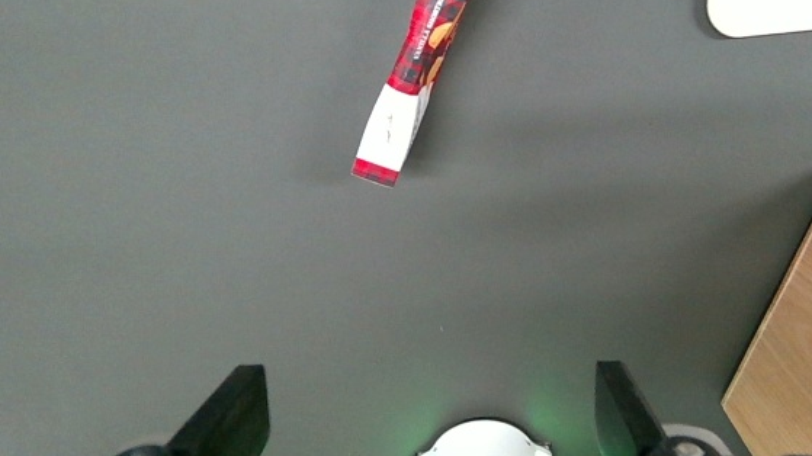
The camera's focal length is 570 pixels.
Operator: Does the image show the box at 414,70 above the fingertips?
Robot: yes
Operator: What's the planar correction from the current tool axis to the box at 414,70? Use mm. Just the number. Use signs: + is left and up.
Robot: (33, 97)
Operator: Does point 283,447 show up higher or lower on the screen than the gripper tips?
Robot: lower
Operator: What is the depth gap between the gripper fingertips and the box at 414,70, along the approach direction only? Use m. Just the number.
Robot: 0.349
